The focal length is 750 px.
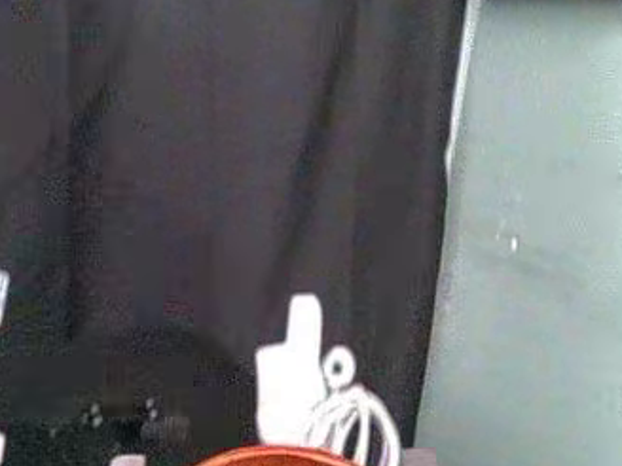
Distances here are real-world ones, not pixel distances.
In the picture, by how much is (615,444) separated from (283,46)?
0.583m

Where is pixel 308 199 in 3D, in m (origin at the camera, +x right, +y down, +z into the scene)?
(-0.006, -0.044, 0.988)

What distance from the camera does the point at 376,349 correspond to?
1047mm

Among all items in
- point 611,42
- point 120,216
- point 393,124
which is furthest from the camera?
point 393,124

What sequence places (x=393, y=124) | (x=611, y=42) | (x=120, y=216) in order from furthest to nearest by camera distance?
(x=393, y=124)
(x=120, y=216)
(x=611, y=42)

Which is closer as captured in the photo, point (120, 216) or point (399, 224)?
point (120, 216)

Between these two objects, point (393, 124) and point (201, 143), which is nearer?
point (201, 143)

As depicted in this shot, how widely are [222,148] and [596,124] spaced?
16.72 inches

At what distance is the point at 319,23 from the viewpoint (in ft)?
2.997

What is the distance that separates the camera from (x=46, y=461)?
0.461 m

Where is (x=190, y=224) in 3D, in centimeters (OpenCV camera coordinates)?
(-15.4, -1.1, 94.1)

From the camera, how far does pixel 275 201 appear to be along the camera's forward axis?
973 millimetres

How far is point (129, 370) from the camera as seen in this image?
870mm

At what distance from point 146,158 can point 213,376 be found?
0.274 meters

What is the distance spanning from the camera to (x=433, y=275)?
101.7cm

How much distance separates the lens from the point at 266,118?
0.930 meters

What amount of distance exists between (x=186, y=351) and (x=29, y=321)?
0.653 ft

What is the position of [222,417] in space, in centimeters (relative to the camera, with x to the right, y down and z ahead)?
(-9.5, 19.6, 79.5)

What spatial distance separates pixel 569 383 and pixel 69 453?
0.615 m

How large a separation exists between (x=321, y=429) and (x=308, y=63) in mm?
649

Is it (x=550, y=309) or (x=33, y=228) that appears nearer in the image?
(x=33, y=228)

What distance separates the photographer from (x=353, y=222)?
100.9 cm

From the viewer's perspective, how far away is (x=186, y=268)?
961 millimetres
